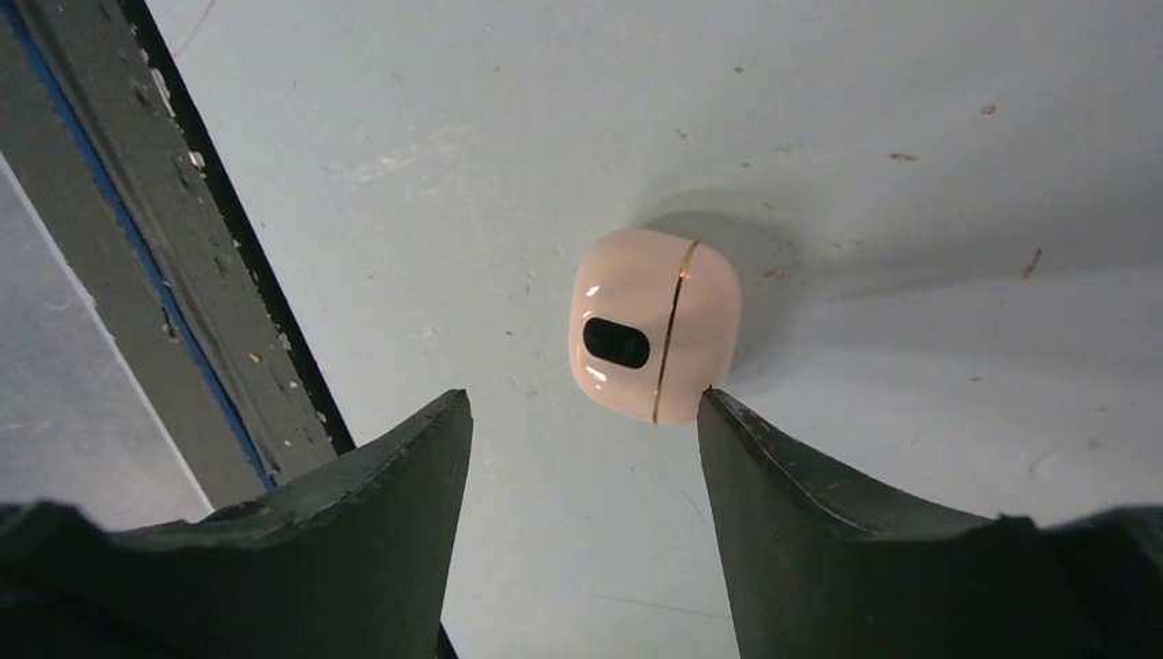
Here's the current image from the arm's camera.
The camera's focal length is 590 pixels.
1. camera to the beige earbud distance pls
14.8 cm
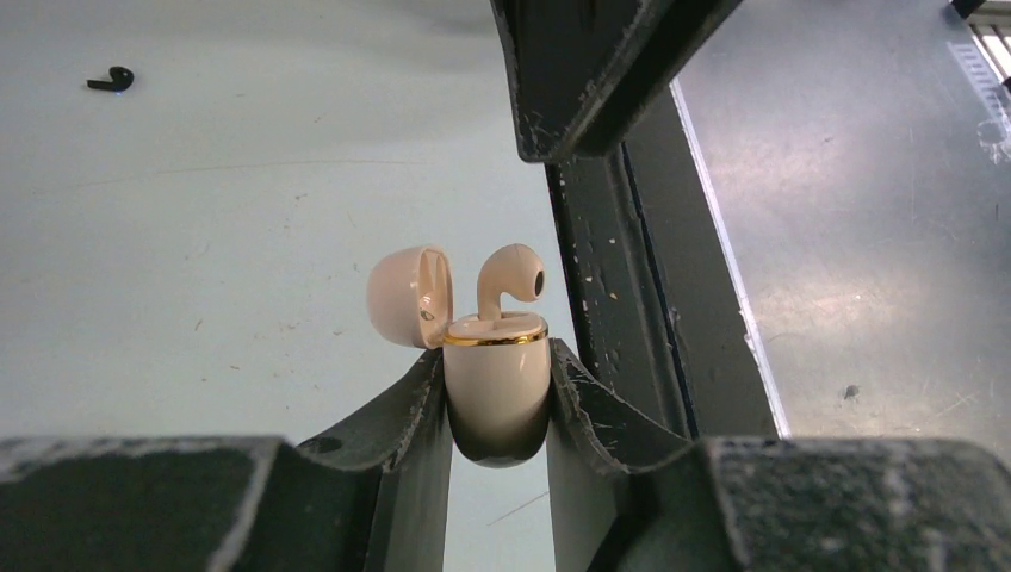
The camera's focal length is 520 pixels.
2. camera to the earbud at (510, 274) distance pls
13.5 cm
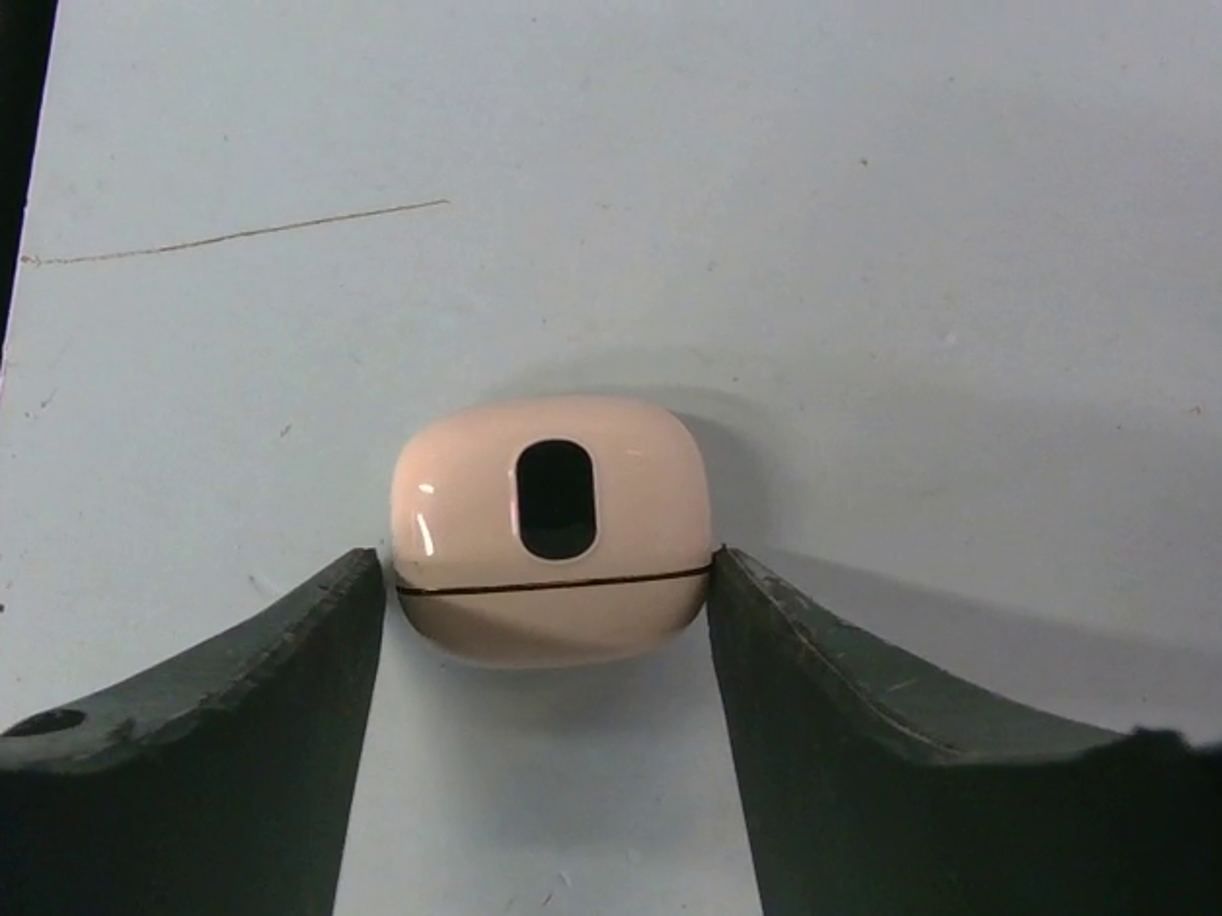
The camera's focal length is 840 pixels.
3. camera to the pale beige charging case distance pls
13.4 cm
